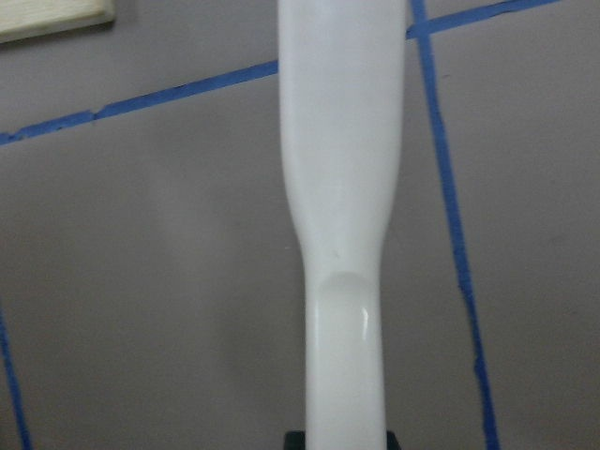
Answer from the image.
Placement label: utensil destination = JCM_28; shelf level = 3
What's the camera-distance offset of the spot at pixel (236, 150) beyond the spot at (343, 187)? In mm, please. 212 mm
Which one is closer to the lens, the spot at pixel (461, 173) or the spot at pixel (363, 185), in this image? The spot at pixel (363, 185)
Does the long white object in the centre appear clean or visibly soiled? Visibly clean
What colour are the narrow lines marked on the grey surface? The lines marked on the grey surface are blue.
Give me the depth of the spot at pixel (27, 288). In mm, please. 379 mm
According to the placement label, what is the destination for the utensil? The destination for the utensil is JCM_28.
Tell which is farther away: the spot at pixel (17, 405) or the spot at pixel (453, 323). The spot at pixel (17, 405)
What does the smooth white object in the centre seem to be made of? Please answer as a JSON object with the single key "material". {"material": "plastic"}
